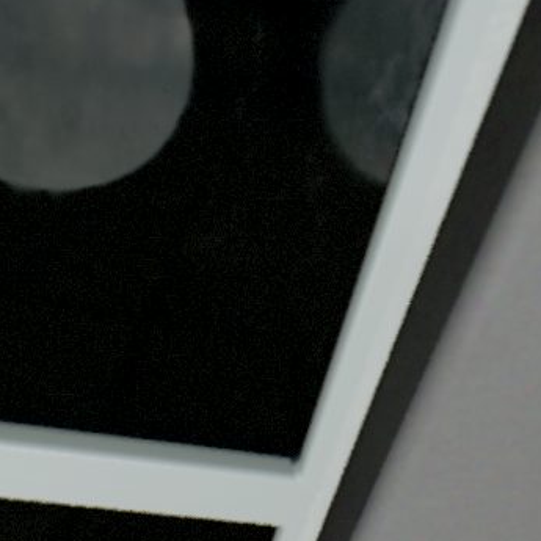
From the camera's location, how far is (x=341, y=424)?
0.42 meters

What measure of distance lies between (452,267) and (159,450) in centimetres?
31

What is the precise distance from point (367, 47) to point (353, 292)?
0.56 feet

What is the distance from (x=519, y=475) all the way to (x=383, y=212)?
22 cm

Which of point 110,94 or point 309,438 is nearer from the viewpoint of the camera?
point 110,94

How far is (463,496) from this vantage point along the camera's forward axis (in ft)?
1.16

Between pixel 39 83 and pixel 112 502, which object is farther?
pixel 112 502

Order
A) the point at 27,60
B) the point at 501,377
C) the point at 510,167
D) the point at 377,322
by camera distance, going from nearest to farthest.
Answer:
the point at 510,167
the point at 501,377
the point at 27,60
the point at 377,322

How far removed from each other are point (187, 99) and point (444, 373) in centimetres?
24

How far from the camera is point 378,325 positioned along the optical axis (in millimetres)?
379

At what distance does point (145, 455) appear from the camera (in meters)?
0.45

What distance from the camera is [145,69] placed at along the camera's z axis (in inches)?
12.9

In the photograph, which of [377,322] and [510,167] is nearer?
[510,167]

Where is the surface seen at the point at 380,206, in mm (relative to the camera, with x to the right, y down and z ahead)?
(81, -45, 364)

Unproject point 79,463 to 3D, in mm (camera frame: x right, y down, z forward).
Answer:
(-167, 171, 440)

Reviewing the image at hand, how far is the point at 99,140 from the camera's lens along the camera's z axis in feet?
1.14

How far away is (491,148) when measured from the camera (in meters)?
0.29

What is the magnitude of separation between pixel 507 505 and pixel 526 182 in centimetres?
25

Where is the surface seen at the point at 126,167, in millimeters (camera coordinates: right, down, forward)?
(-97, -69, 355)

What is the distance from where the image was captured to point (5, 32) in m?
0.32

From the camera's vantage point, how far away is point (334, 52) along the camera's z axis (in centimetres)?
32

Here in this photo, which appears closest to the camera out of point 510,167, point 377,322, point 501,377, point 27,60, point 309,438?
point 510,167

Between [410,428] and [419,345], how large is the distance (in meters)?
0.06
